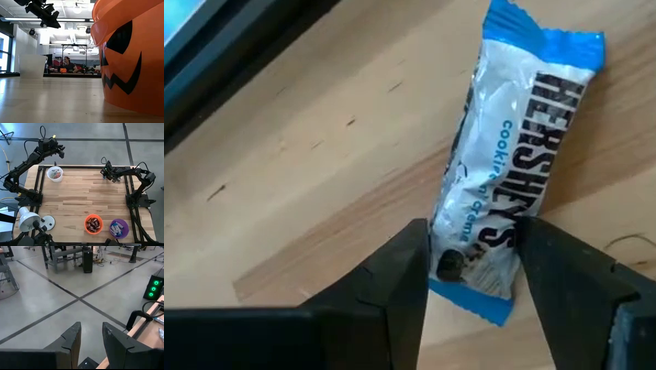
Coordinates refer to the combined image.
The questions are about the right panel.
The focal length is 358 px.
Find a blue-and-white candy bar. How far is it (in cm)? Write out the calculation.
Position in the image: (514, 139)
Edges: (447, 298), (548, 29)
Size in the image = sqrt((548 - 447)^2 + (298 - 29)^2) = 287 px
Real size: about 7.8 cm
Depth = focal length * real size / size in the image = 358 * 7.8 / 287 = 9.7 cm
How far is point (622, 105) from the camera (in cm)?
8.7
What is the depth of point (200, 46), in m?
0.128
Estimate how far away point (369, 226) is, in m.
0.112
